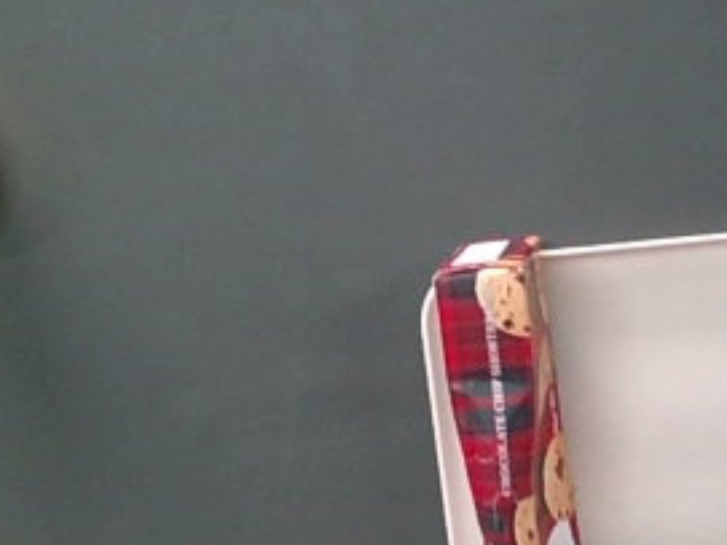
Find any box. Give the pixel, then the depth in millimeters. Answer: (529, 484), 443 mm
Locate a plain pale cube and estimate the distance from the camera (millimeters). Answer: I can't answer that: there isn't a plain pale cube in the photo.
Need depth of the point at (116, 358) from the camera. No need to be exact. Reply in plain English. Answer: It's roughly 572 mm from the lens.
